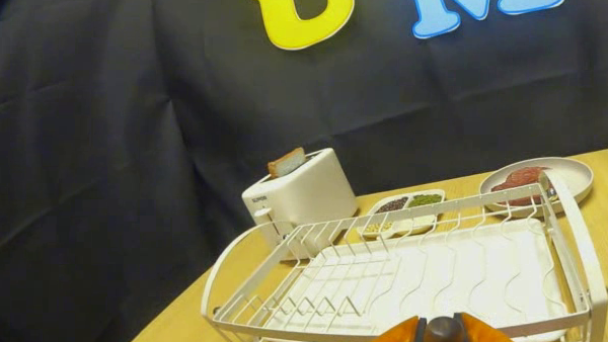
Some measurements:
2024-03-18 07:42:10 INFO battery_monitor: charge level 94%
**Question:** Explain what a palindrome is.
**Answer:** A palindrome is a word or phrase that reads the same forwards and backwards, such as "level".

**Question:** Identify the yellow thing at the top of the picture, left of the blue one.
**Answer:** It is part of a large yellow letter or similar cut-out shape on the dark backdrop.

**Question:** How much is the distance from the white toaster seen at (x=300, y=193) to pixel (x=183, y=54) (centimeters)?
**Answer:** 77.2cm

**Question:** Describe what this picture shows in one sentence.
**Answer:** A white dish rack stands on a light wooden table with a toaster holding bread, a divided tray of small food items and a plate behind it, all in front of a dark cloth backdrop.

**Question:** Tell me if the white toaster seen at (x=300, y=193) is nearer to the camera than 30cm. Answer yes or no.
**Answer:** No

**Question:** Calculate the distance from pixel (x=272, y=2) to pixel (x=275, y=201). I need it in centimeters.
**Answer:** 61.2cm

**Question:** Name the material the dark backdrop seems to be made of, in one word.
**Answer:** Fabric

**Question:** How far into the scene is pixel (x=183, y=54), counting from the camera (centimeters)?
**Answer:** 99.8cm

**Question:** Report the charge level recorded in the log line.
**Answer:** The charge level is 94%.

